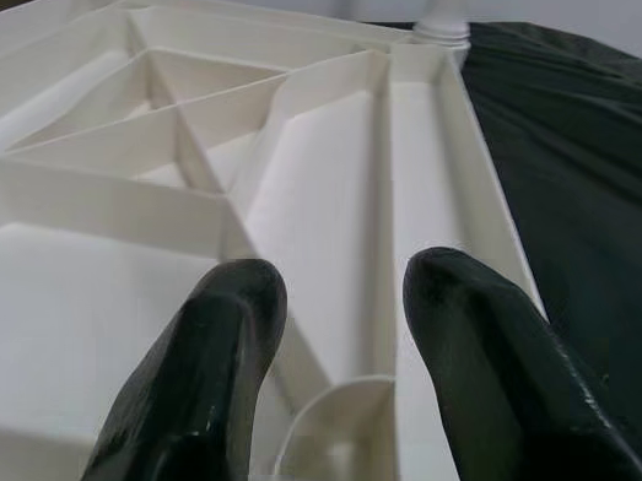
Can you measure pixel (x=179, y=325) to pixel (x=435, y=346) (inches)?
2
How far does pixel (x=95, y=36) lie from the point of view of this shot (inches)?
13
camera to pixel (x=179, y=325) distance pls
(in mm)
69
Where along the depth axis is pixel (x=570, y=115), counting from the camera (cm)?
45
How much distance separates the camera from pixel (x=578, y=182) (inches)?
14
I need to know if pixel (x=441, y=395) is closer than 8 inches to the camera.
yes
